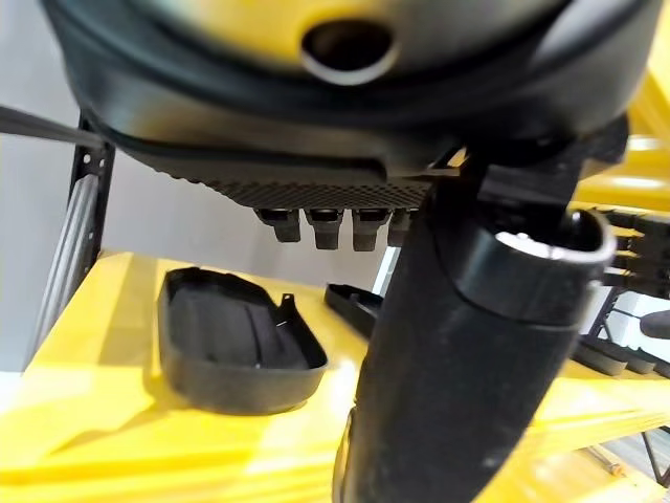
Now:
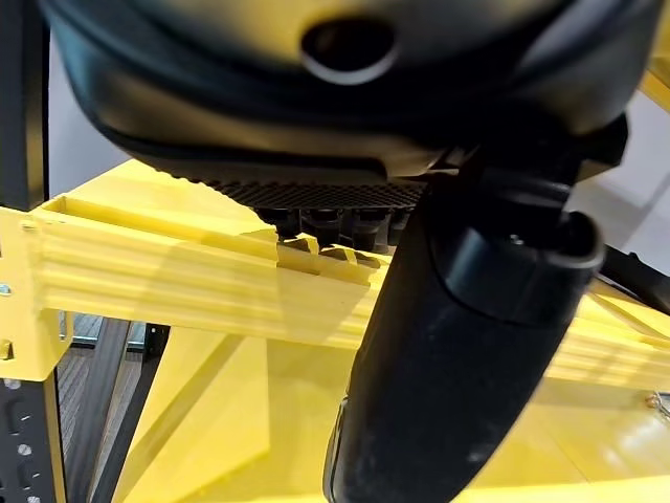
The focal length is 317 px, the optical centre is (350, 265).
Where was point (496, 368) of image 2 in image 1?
on the gripper
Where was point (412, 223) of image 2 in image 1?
on the gripper
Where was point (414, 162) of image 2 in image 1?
on the gripper
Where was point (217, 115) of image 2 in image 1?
on the gripper
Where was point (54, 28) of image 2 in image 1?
on the gripper
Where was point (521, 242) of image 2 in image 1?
on the gripper
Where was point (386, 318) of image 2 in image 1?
on the gripper
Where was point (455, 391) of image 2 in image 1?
on the gripper
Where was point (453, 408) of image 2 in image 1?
on the gripper
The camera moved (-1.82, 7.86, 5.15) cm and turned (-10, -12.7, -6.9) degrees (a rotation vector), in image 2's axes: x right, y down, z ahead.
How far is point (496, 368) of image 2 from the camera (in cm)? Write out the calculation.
Same point in image 1: it moves with the camera, so can't triangulate
Estimated depth ~ 6.1 cm
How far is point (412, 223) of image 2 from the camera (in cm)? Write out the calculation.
Same point in image 1: it moves with the camera, so can't triangulate
Estimated depth ~ 6.8 cm
